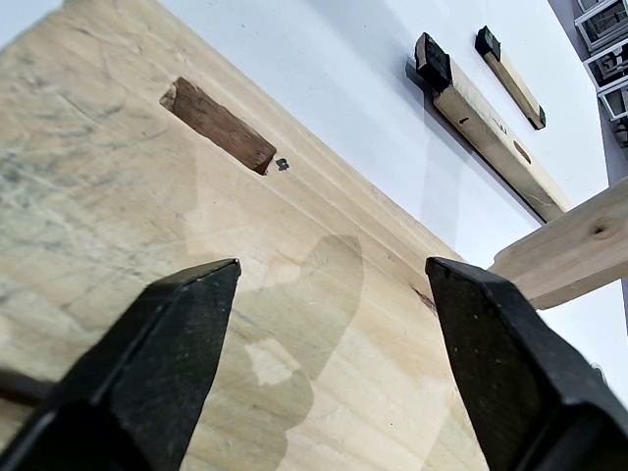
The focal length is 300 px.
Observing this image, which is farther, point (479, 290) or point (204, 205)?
point (204, 205)

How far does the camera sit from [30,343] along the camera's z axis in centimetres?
7.5

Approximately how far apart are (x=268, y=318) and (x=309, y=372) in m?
0.026

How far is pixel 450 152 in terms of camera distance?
22.2 centimetres

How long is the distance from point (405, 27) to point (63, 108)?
23.5 centimetres

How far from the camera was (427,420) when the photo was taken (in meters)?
0.133

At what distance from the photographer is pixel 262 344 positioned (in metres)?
0.105

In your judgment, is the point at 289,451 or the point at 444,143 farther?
the point at 444,143

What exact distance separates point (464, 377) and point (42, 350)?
10.8 cm

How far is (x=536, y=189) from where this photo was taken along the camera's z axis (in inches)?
10.26

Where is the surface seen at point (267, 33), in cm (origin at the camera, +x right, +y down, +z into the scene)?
(-2.9, -11.0, 15.2)

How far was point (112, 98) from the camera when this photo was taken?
0.096m

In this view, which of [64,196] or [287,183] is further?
[287,183]

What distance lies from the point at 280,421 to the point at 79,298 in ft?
0.234

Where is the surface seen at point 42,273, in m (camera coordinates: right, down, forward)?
(-0.075, 0.006, 0.079)

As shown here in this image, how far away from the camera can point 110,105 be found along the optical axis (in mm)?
95

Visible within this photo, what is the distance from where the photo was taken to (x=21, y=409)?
0.073 meters
